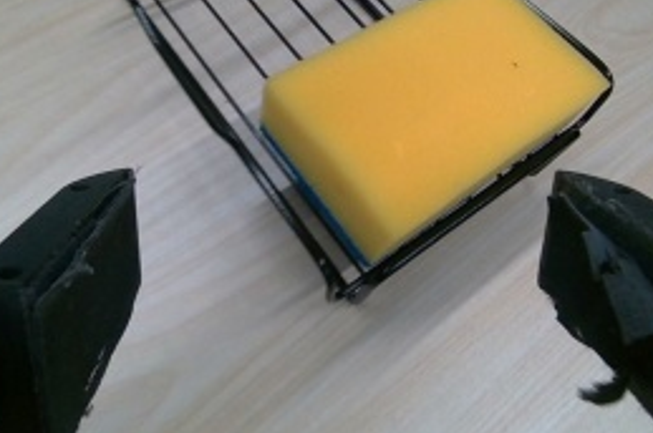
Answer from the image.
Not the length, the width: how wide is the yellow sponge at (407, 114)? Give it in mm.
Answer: 70 mm
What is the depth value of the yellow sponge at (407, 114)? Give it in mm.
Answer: 188 mm
